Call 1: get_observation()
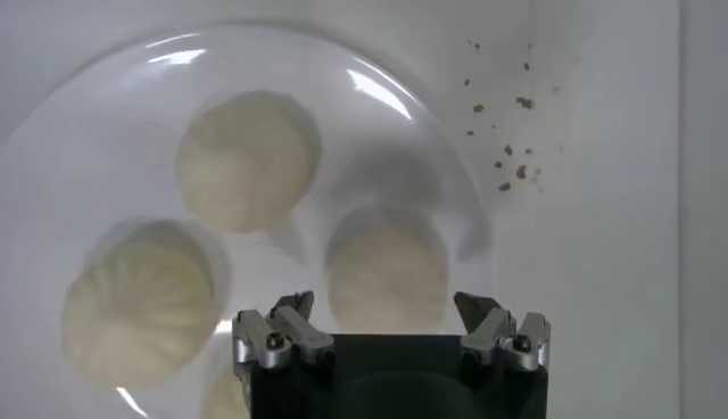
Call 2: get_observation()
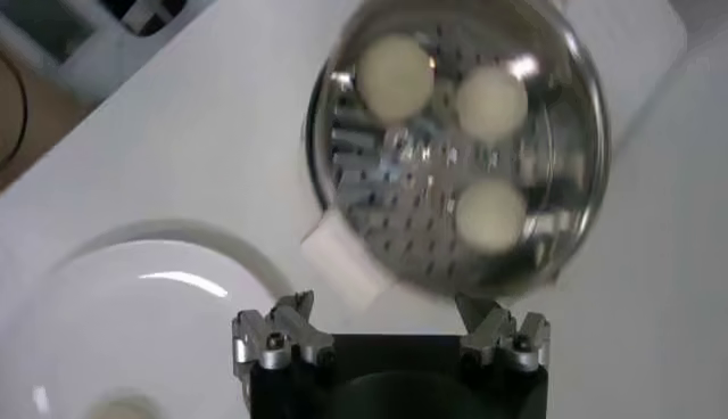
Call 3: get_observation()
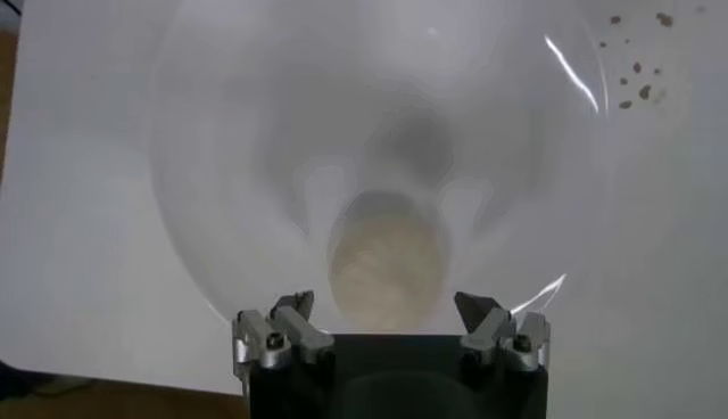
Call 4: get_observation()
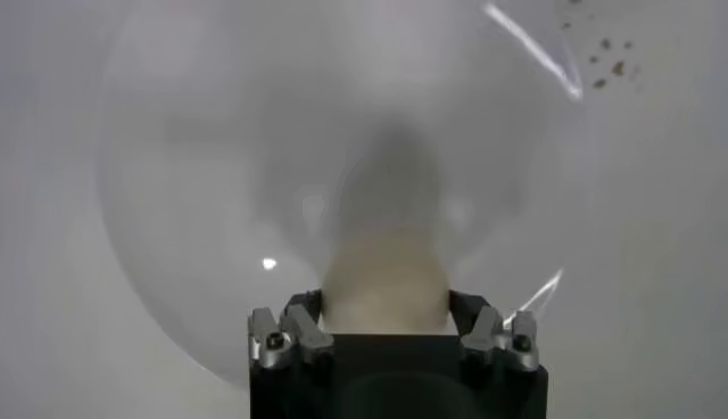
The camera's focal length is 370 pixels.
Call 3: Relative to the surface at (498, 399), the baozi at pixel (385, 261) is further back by 14.8 cm.
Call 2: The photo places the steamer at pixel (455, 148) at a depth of 40.4 cm.
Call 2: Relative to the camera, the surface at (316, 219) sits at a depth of 50.2 cm.
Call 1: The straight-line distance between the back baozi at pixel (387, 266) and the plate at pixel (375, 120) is 10.2 cm.
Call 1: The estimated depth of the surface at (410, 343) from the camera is 15.8 cm.
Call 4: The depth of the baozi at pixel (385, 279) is 22.4 cm.
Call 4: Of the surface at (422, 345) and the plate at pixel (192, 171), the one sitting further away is the plate at pixel (192, 171).
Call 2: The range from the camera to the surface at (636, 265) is 66.3 cm.
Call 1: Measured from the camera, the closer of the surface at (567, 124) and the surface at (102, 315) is the surface at (102, 315).
